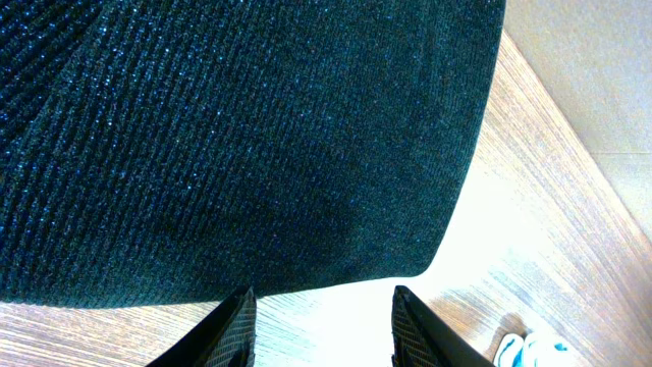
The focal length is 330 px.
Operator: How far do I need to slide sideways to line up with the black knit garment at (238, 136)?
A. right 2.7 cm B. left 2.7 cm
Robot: B.
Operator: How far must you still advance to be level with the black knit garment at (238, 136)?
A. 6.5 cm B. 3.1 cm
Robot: B.
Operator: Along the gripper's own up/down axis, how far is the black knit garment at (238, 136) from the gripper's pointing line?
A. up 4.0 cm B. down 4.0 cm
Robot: A.
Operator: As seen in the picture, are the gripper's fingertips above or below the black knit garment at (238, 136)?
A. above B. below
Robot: B.
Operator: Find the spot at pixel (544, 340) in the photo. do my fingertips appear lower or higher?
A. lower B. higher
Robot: B.
